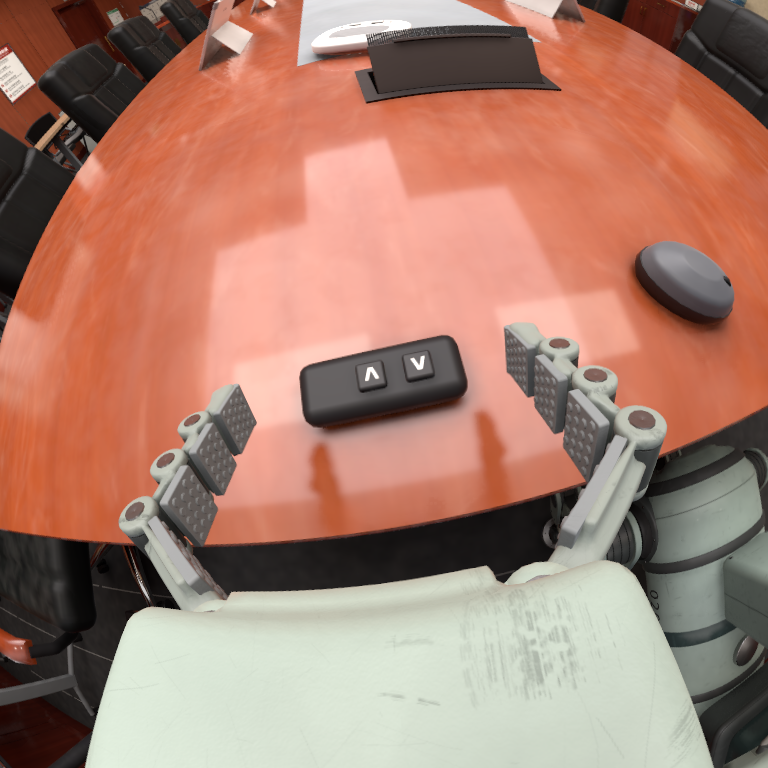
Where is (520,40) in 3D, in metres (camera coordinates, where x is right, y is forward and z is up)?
(0.183, 0.287, 0.461)

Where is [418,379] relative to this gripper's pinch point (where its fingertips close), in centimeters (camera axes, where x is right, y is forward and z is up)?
(2.3, 3.6, -0.1)

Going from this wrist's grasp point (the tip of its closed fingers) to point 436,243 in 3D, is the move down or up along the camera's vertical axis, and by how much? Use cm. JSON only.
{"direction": "up", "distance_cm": 9.9}

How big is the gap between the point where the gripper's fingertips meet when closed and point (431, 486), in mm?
77

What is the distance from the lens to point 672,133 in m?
0.28

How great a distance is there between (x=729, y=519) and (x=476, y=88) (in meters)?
0.69

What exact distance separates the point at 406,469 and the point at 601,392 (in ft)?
0.41

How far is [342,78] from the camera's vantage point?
378mm

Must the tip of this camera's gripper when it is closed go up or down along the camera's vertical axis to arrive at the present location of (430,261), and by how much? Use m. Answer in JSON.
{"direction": "up", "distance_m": 0.083}

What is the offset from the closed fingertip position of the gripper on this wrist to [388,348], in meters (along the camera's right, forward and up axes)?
(0.008, 0.048, 0.017)

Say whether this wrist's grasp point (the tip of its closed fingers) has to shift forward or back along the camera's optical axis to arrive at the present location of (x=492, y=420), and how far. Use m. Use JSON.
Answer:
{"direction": "forward", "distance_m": 0.045}

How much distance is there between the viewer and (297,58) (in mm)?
454

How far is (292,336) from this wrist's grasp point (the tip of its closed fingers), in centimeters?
10.4

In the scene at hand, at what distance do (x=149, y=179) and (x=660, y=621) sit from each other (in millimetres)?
1010

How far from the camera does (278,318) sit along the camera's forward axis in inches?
9.39

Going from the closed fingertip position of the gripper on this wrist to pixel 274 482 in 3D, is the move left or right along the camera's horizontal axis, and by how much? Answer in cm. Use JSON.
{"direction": "left", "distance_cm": 6.1}

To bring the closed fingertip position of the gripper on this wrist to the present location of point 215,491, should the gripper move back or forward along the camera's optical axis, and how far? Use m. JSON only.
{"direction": "back", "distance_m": 0.033}

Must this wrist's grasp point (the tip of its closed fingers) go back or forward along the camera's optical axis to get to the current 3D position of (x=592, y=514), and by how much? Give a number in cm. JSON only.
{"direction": "back", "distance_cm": 9.2}

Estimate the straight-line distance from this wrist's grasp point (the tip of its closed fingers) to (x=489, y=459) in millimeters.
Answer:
87

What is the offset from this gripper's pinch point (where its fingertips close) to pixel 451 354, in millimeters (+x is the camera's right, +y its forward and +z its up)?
(42, 41, 13)
